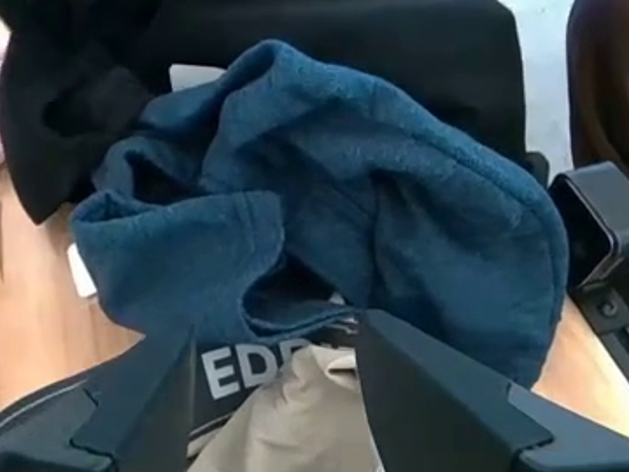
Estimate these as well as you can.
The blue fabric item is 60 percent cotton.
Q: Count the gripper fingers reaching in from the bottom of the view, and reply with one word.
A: Two
Q: Distance, pixel (512, 288) to the beige garment seen at (279, 444)? Reply in plain English.
A: It's about 10.9 cm.
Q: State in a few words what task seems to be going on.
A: picking up or sorting clothes
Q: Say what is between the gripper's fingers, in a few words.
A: beige fabric
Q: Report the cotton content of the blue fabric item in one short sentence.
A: The blue fabric item is 60 percent cotton.
